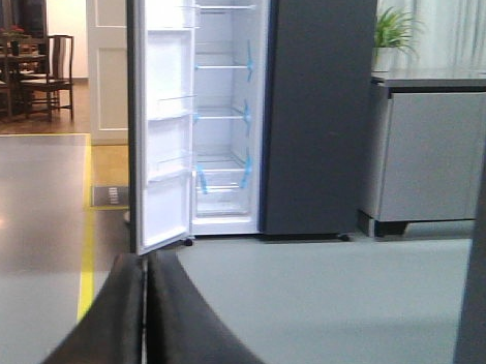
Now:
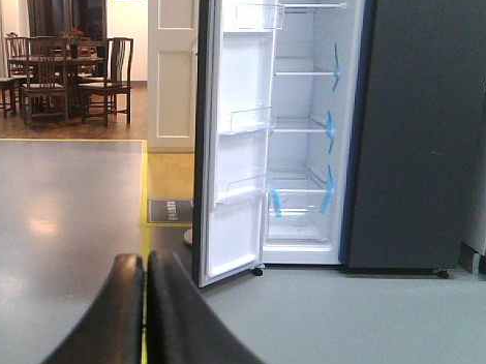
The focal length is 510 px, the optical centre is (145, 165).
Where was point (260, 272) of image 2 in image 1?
[190, 243]
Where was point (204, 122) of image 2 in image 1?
[134, 110]
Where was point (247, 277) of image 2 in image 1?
[179, 247]
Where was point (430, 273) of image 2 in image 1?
[334, 237]
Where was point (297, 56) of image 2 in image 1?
[217, 52]
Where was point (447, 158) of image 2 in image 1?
[342, 137]
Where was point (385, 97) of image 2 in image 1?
[289, 86]
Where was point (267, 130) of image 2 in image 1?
[191, 116]
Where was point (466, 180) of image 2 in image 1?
[359, 155]
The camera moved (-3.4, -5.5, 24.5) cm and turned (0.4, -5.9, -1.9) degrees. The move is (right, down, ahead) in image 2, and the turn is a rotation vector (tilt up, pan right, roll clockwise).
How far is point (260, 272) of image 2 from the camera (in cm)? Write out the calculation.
Same point in image 1: (190, 243)
Lens distortion: small
Corrected for the turn = (190, 243) rotated by (-0.4, 5.9, 1.9) degrees = (241, 250)
Disparity in y = 250 - 272 = -22 px
Pixels from centre = 250 - 165 = 85 px
Depth = (focal length · move down - pixels from centre · move ahead) / disparity = (510 · (-5.5) - 85 · 24.5) / (-22) = (-2805 - 2082.5) / (-22) = -4887.5 / (-22) = 222.2 cm
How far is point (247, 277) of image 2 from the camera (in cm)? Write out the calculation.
Same point in image 1: (179, 247)
Lens distortion: small
Corrected for the turn = (179, 247) rotated by (-0.4, 5.9, 1.9) degrees = (230, 254)
Disparity in y = 254 - 277 = -23 px
Pixels from centre = 254 - 165 = 89 px
Depth = (focal length · move down - pixels from centre · move ahead) / disparity = (510 · (-5.5) - 89 · 24.5) / (-23) = (-2805 - 2180.5) / (-23) = -4985.5 / (-23) = 216.8 cm
